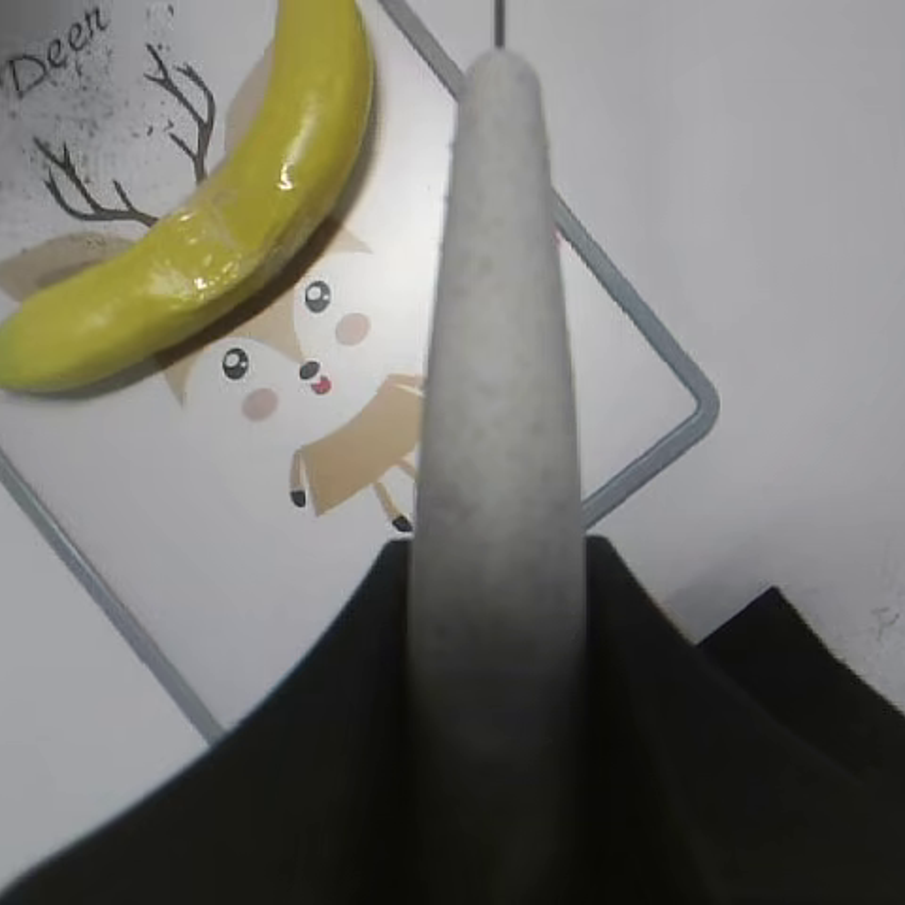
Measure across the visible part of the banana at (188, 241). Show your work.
Actual size ~ 16.1 cm
Endpoints: (60, 391), (366, 36)
Apparent size = sqrt((366 - 60)**2 + (391 - 36)**2) = 469 px
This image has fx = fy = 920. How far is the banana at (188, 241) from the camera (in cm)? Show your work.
Depth = focal length * actual size / apparent size = 920 * 16.1 / 469 = 31.6 cm
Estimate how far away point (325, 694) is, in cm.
8.2
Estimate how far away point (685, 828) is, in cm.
6.2
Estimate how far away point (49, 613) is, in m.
0.35
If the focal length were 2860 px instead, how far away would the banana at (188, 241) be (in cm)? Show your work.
Depth = focal length * actual size / apparent size = 2860 * 16.1 / 469 = 98.2 cm
